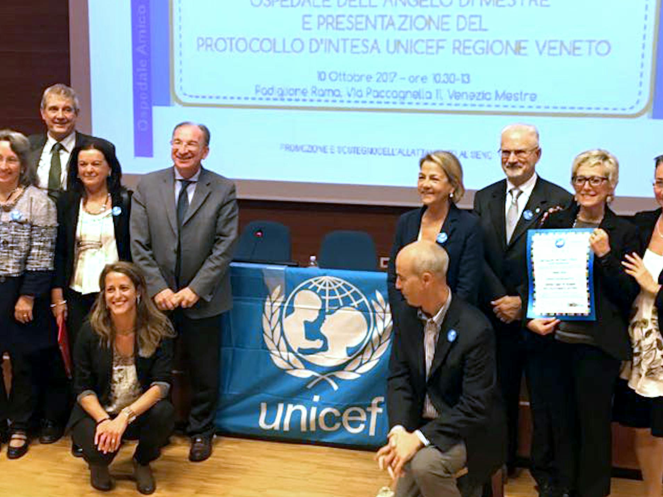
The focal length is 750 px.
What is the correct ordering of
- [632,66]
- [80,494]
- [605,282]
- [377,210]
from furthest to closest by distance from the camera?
[377,210] > [632,66] > [80,494] > [605,282]

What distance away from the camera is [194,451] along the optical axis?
352 centimetres

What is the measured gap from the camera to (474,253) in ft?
9.60

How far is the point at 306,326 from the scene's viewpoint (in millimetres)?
3524

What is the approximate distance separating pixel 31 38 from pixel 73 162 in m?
2.23

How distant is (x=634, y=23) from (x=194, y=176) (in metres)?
2.56

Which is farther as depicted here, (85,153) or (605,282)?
(85,153)

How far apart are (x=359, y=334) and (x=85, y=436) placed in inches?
48.6

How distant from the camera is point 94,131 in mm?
5027

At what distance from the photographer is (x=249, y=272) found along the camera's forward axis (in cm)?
358

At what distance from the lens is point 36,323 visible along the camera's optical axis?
3451mm

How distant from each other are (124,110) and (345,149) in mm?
1507

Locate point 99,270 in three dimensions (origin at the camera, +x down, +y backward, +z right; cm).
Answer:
(10, -340, -104)

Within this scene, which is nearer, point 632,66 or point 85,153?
point 85,153

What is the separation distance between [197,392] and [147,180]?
3.35 ft

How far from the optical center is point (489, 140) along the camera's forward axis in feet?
14.5

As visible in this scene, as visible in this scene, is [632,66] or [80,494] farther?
[632,66]

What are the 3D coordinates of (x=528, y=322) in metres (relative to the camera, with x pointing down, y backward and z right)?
(0.28, -2.86, 0.75)

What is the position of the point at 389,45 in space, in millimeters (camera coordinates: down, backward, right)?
(-1221, -4434, 348)

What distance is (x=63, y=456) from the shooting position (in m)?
3.57

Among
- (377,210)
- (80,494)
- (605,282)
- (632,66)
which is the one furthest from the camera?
(377,210)

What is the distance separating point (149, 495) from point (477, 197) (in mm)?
1868

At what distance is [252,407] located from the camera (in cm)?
367
